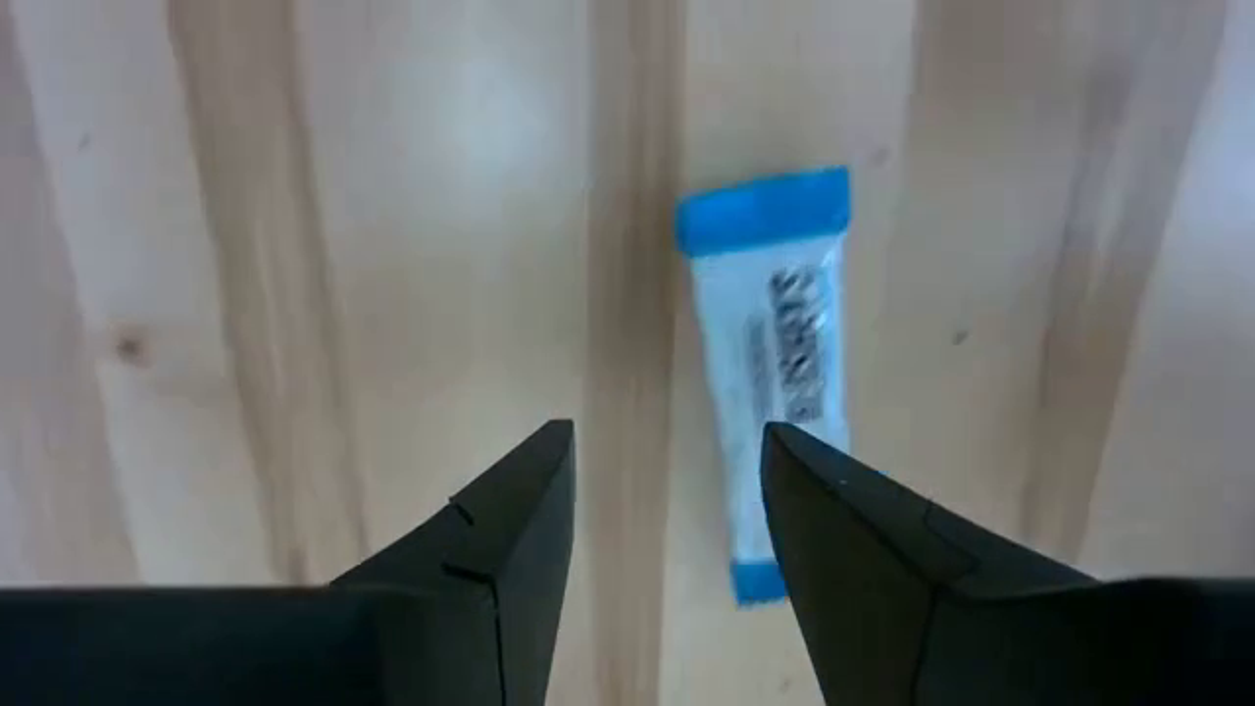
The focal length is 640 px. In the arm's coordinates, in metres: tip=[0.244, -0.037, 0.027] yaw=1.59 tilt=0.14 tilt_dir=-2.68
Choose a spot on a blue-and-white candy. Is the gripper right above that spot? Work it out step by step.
Blue-and-white candy: pixel (773, 373)
Spot straight below the gripper: (681, 400)
Gap right in the picture ≈ 0.018 m
Gap up in the picture ≈ 0.011 m
Picture right, in the arm's axes = (cos(yaw), sin(yaw)) = (cos(1.59), sin(1.59)) = (-0.019, 1.000)
Picture up, in the arm's axes = (-sin(yaw), cos(yaw)) = (-1.000, -0.019)
Move = gap right * picture right + gap up * picture up = 0.018 * (-0.019, 1.000) + 0.011 * (-1.000, -0.019) = (-0.011, 0.018) m
Target = tip + move = (0.244, -0.037) + (-0.011, 0.018) = (0.233, -0.019) m
Distance to move = sqrt((-0.011)^2 + 0.018^2) = 0.021 m
Lined up (within 0.02 m)? 0.021 >= 0.02, so no
